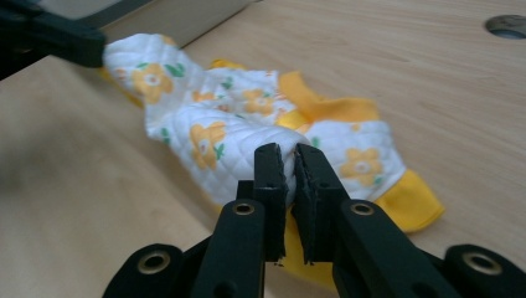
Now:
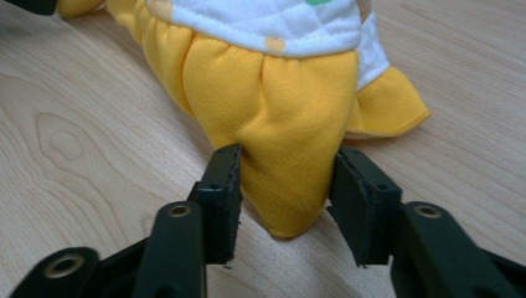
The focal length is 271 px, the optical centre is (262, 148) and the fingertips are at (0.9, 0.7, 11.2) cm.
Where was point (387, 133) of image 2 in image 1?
[412, 228]
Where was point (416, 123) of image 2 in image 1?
[435, 217]
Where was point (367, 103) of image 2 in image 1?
[393, 203]
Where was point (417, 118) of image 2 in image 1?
[434, 214]
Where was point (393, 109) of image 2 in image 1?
[414, 207]
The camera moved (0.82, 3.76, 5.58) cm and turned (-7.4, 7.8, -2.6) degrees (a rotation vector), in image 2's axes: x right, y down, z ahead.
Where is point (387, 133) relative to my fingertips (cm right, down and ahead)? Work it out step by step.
Same point in image 1: (412, 228)
Lens distortion: small
Without the rotation = (412, 228) rotated by (7.4, -7.8, 2.6) degrees = (361, 193)
Parallax in y = 193 - 133 = 60 px
Pixels from centre = 193 - 148 = 45 px
Depth = (focal length × move down - pixels from centre × move ahead) / parallax = (271 × 3.76 - 45 × 5.58) / 60 = (1018.96 - 251.1) / 60 = 767.86 / 60 = 12.8 cm
Right of the camera = (x - centre x) × depth / focal length = (387 - 262) × 12.8 / 271 = 5.9 cm
Down from the camera = (y - centre y) × depth / focal length = (133 - 148) × 12.8 / 271 = -0.7 cm
From the fingertips = (right, down, depth) - fingertips = (5.9, -0.7, 12.8) - (0.9, 0.7, 11.2) = (5.0, -1.4, 1.6) cm
Is that point where the fingertips would close? no
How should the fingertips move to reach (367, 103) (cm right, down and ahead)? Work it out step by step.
Same point in image 1: (393, 203)
Lens distortion: small
Without the rotation = (393, 203) rotated by (7.4, -7.8, 2.6) degrees = (347, 170)
Parallax in y = 170 - 103 = 67 px
Pixels from centre = 170 - 148 = 22 px
Depth = (focal length × move down - pixels from centre × move ahead) / parallax = (271 × 3.76 - 22 × 5.58) / 67 = (1018.96 - 122.76) / 67 = 896.2 / 67 = 13.4 cm
Right of the camera = (x - centre x) × depth / focal length = (367 - 262) × 13.4 / 271 = 5.2 cm
Down from the camera = (y - centre y) × depth / focal length = (103 - 148) × 13.4 / 271 = -2.2 cm
From the fingertips = (right, down, depth) - fingertips = (5.2, -2.2, 13.4) - (0.9, 0.7, 11.2) = (4.3, -2.9, 2.2) cm
Is that point where the fingertips would close? no
